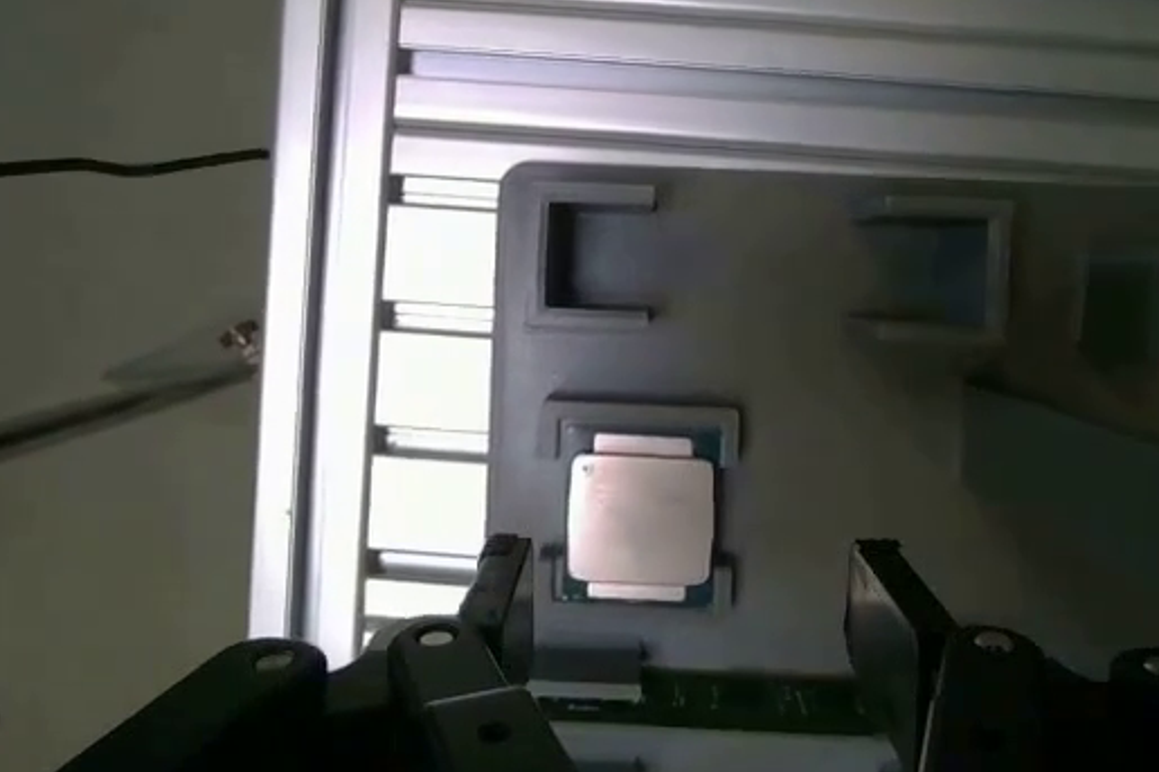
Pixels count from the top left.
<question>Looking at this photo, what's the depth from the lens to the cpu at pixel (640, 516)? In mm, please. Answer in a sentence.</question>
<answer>The distance from the camera to the cpu at pixel (640, 516) is 258mm.</answer>
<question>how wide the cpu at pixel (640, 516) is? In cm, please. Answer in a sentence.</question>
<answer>The true width of the cpu at pixel (640, 516) is 4.4cm.</answer>
